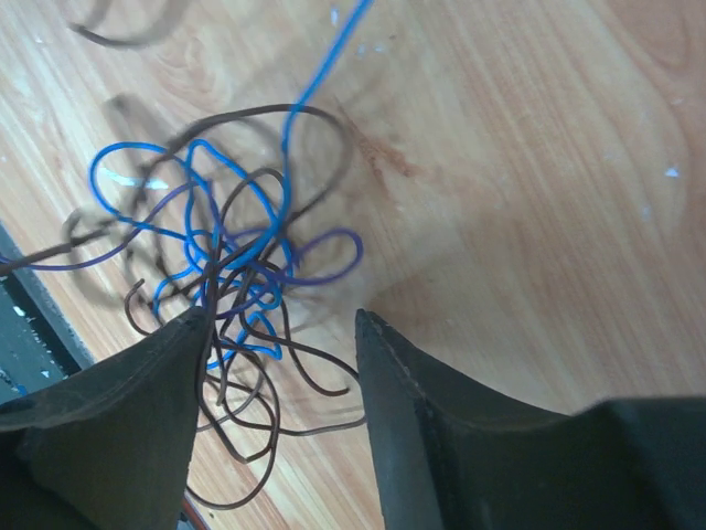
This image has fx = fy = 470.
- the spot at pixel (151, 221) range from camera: 7 inches
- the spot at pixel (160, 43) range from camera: 6 inches
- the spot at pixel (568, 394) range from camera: 5 inches
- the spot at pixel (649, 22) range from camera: 4 inches
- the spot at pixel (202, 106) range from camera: 6 inches
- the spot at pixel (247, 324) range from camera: 7 inches
